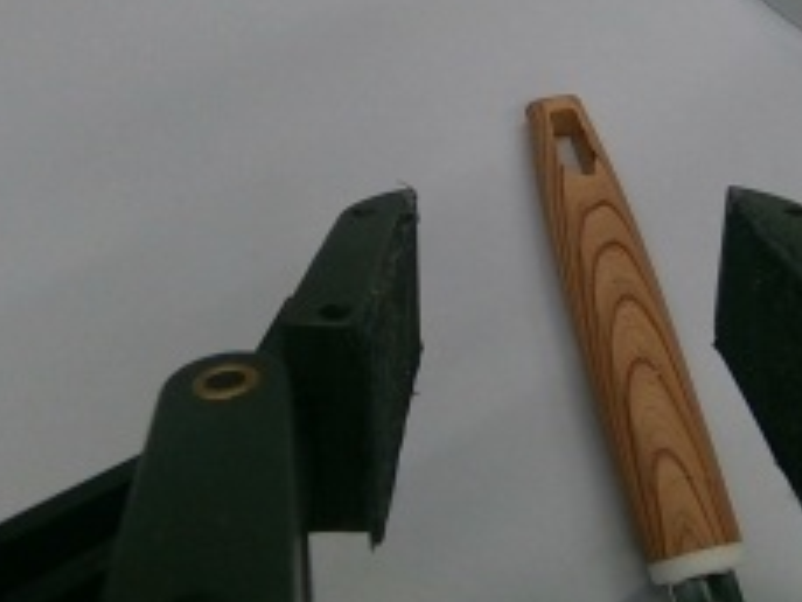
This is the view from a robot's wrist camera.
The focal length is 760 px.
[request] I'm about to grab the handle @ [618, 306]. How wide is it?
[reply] 0.020 m
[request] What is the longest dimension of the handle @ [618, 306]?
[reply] 0.115 m
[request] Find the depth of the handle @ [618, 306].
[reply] 0.169 m
